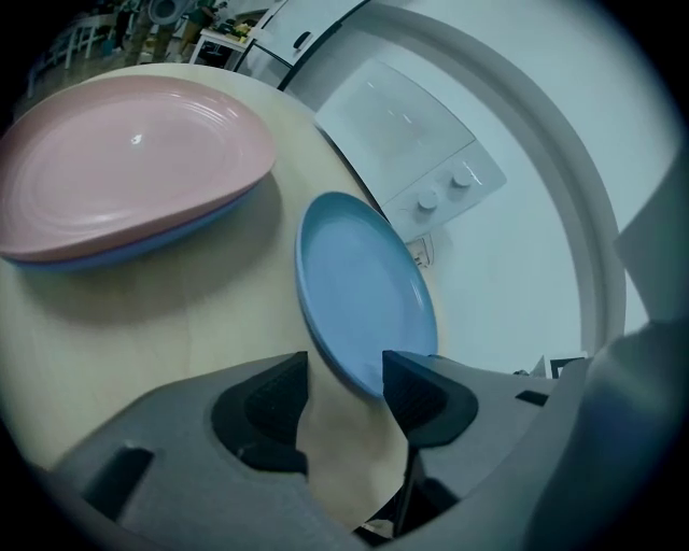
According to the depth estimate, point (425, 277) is 0.437 meters from the camera.
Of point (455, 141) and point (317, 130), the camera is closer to point (455, 141).
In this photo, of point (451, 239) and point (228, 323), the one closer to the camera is point (228, 323).
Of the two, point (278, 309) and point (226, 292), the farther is point (278, 309).
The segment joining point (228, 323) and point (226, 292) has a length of 0.021 meters.
